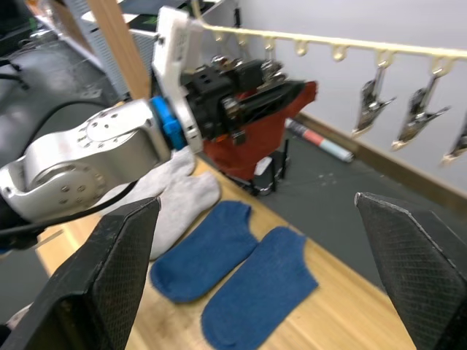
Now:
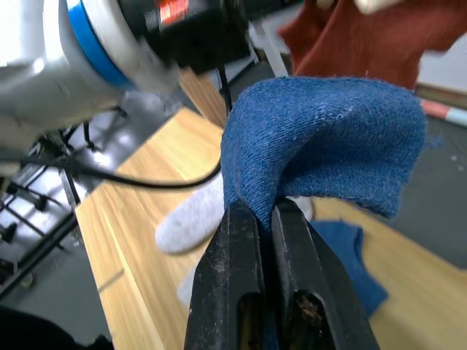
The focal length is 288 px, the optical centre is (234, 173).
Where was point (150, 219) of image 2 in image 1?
hidden
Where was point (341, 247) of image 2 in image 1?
[237, 217]
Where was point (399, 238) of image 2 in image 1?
[271, 213]
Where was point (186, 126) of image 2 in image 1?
hidden
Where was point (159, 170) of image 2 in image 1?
hidden
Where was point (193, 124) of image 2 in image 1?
hidden
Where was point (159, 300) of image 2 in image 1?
hidden
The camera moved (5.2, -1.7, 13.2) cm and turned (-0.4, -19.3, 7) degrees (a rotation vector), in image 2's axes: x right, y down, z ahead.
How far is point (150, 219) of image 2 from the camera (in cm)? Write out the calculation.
Match in image 1: hidden, so can't triangulate
Depth ≈ 40.9 cm
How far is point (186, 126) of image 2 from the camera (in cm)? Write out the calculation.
Match in image 1: hidden, so can't triangulate
Depth ≈ 51.9 cm
